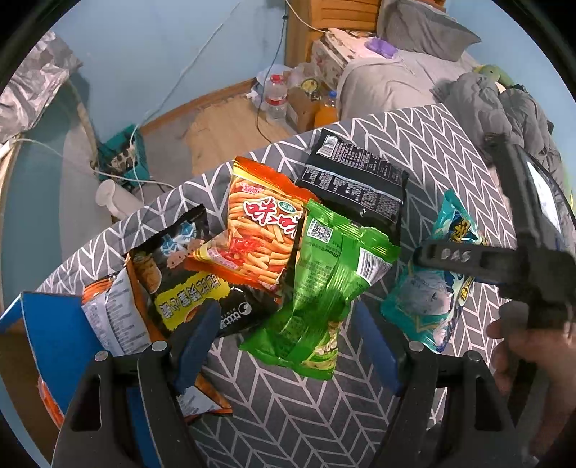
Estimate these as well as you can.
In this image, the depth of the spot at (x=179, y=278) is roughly 0.157 metres.
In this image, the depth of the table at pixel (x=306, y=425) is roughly 0.156 metres.
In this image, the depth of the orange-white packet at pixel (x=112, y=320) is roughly 0.120 metres.
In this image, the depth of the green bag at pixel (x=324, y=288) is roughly 0.140 metres.
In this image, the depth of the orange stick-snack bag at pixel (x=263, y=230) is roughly 0.150 metres.
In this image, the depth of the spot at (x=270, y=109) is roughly 0.942 metres.
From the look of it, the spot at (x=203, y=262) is 0.148 metres from the camera.
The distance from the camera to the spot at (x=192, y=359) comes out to 0.072 metres.
